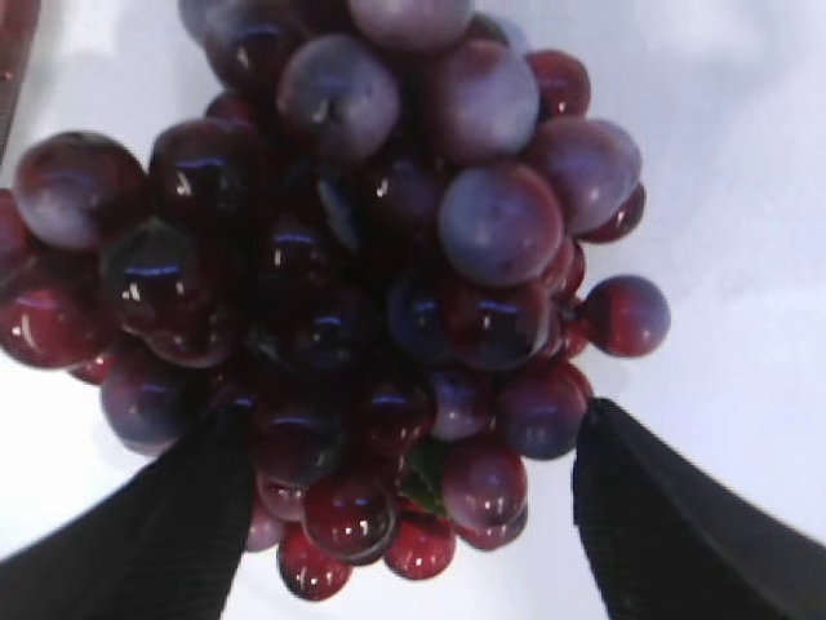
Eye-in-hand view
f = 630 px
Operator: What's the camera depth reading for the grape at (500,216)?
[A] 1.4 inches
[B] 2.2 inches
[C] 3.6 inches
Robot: [C]
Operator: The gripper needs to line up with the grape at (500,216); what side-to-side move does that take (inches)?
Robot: Right: 0.5 inches.
